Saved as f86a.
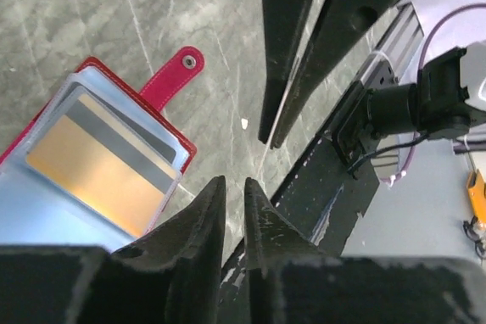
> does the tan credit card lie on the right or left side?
Left.
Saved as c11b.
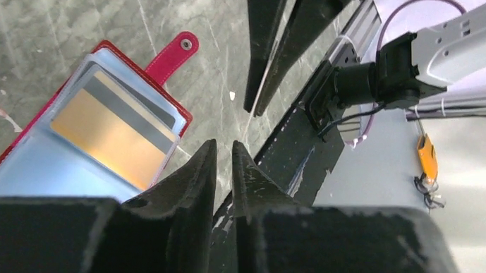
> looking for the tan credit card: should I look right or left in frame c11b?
Left.
